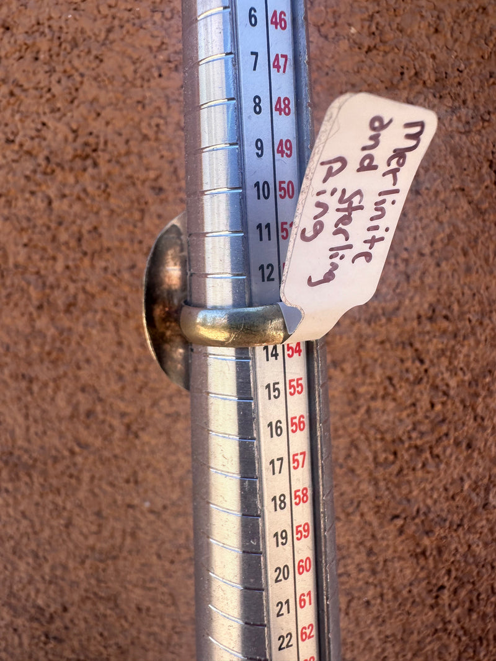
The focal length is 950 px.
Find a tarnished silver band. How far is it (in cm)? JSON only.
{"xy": [234, 326], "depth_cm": 12.5}
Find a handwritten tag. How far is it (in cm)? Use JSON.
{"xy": [350, 207], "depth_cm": 11.8}
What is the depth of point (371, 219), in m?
0.121
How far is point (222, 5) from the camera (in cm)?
12.4
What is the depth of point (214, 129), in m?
0.126
